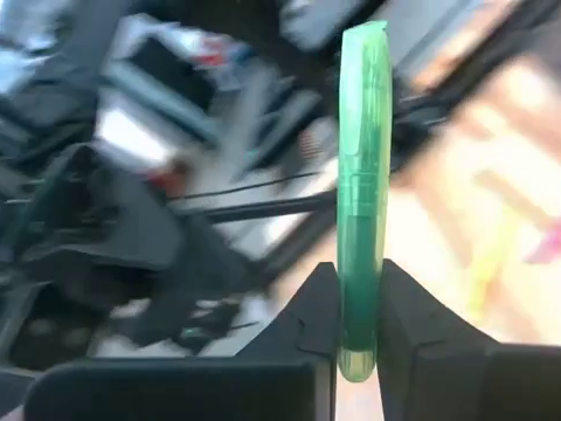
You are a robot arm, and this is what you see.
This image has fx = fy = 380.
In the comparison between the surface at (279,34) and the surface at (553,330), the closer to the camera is the surface at (553,330).
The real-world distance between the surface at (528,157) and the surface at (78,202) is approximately 45.4 cm.
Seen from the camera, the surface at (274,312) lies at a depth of 68.3 cm.
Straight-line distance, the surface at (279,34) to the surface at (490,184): 32.0 cm.
